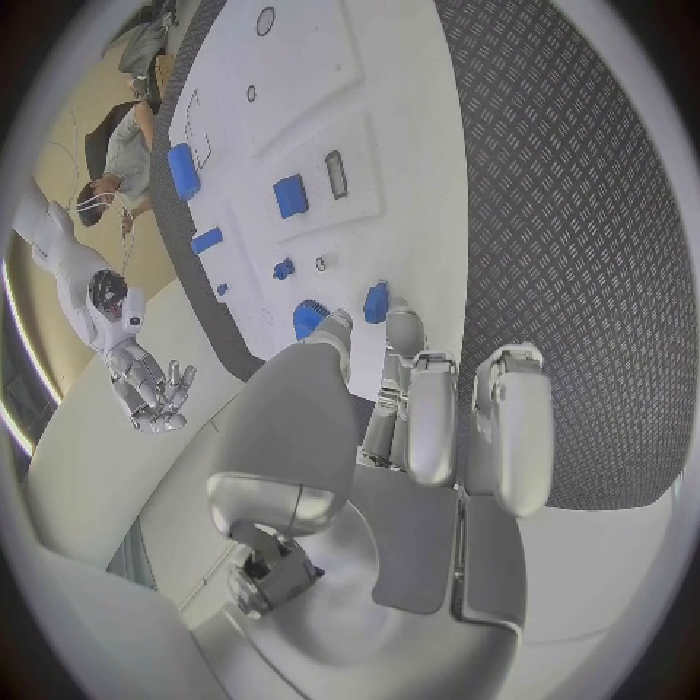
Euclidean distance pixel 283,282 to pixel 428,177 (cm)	15.9
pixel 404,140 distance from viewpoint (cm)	7.9
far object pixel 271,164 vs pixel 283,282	pixel 283,282
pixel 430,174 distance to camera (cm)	8.3
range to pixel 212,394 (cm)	124.5
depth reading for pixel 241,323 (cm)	31.3
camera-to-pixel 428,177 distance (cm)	8.5
